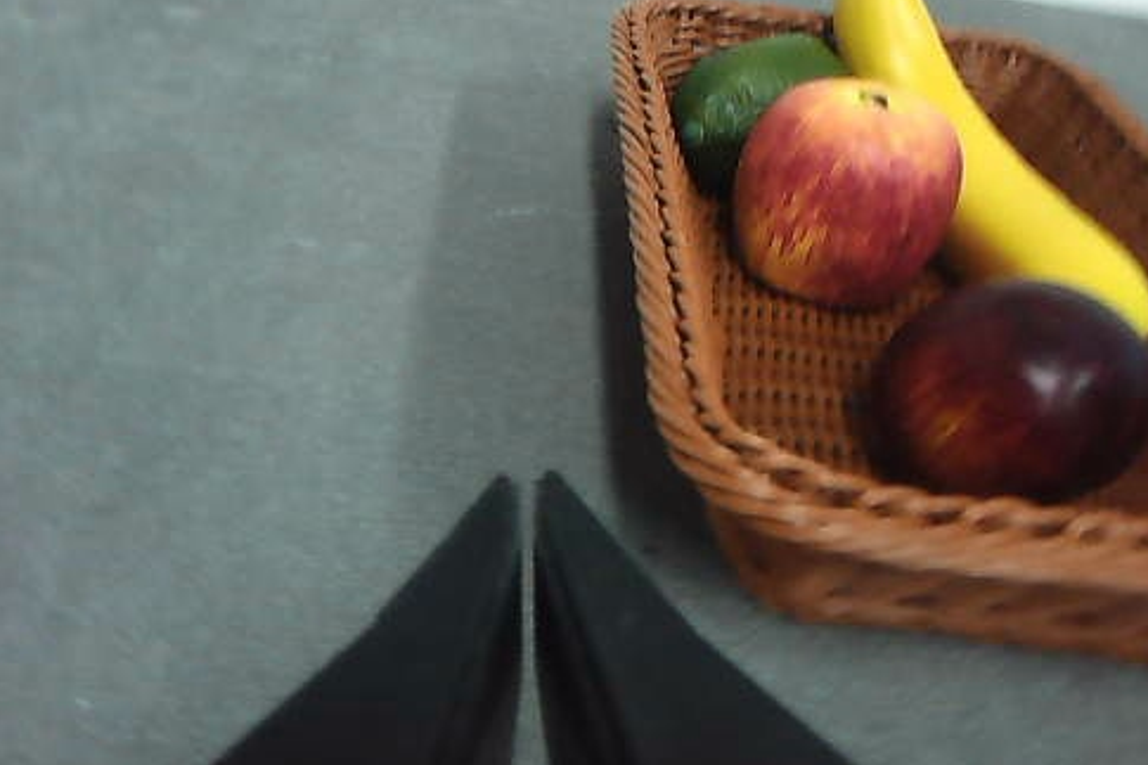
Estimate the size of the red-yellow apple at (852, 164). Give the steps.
Real size ~ 7.3 cm
Endpoints: (812, 300), (877, 82)
Apparent size = sqrt((877 - 812)**2 + (300 - 82)**2) = 227 px
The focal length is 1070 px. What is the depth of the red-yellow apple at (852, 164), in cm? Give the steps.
Depth = focal length * real size / apparent size = 1070 * 7.3 / 227 = 34.4 cm
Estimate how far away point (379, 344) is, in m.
0.324
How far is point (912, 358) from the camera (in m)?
0.277
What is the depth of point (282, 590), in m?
0.246
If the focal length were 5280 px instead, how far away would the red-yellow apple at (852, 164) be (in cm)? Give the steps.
Depth = focal length * real size / apparent size = 5280 * 7.3 / 227 = 169.8 cm
